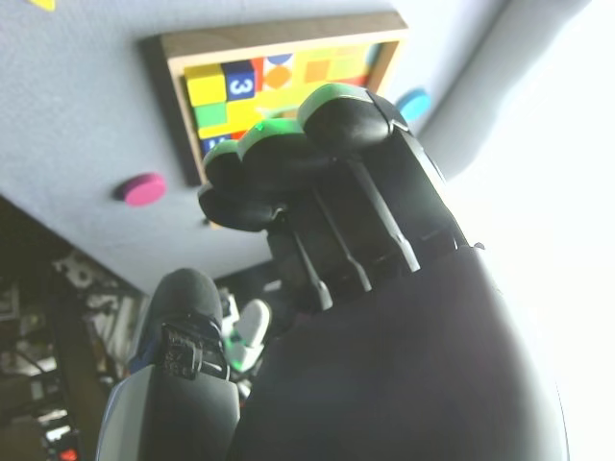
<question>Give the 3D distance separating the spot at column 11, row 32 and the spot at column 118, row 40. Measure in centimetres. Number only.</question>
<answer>6.3</answer>
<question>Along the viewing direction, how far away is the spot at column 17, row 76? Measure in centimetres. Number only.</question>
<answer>21.9</answer>
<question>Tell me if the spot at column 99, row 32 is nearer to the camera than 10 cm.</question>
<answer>No.</answer>
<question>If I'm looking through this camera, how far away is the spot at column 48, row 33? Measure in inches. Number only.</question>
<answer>8.1</answer>
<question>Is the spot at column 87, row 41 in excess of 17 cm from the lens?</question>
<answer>Yes.</answer>
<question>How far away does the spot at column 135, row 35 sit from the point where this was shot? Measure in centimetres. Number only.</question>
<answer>23.1</answer>
